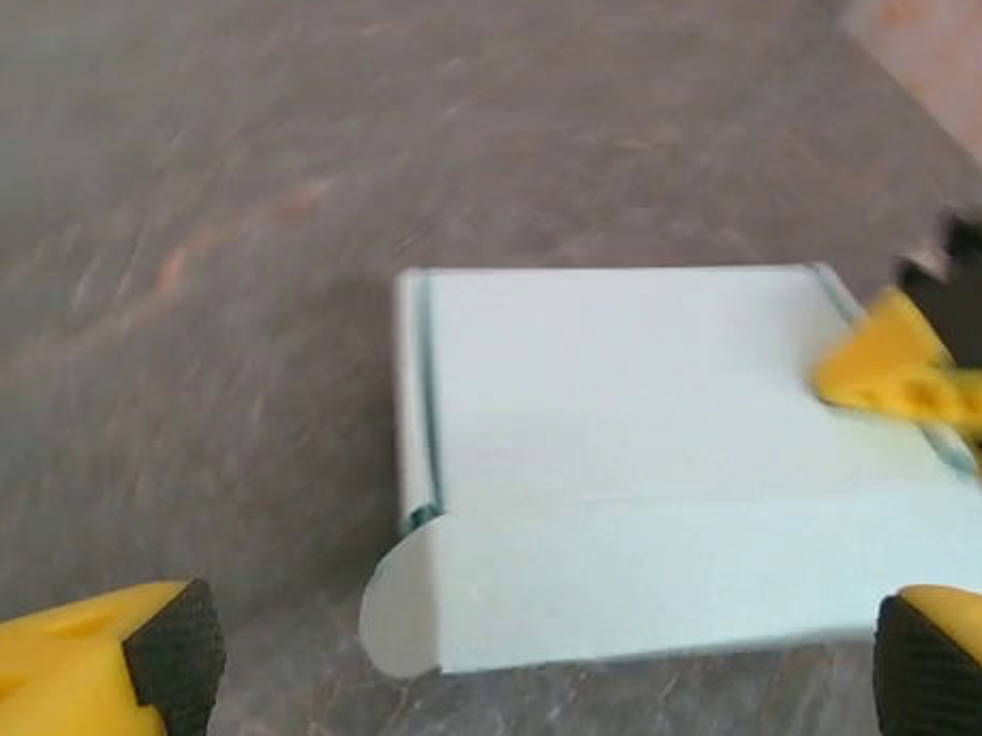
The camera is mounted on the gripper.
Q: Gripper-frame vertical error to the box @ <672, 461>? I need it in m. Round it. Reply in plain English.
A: The up/down offset of the box @ <672, 461> from the tool axis, in gripper coordinates, is 0.06 m down.
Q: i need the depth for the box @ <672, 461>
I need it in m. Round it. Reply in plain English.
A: The camera is separated from the box @ <672, 461> by 0.23 m.
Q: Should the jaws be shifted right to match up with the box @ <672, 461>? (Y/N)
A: Y
